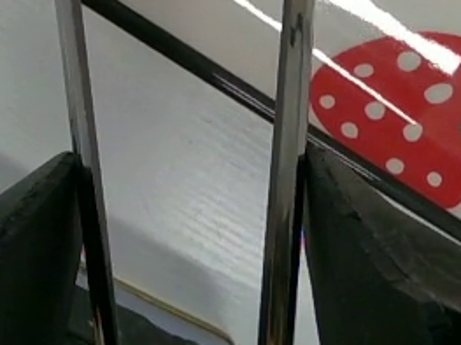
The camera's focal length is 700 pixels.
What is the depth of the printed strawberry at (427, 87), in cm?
23.3
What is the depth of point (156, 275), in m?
0.242
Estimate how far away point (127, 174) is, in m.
0.230
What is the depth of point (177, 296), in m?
0.246
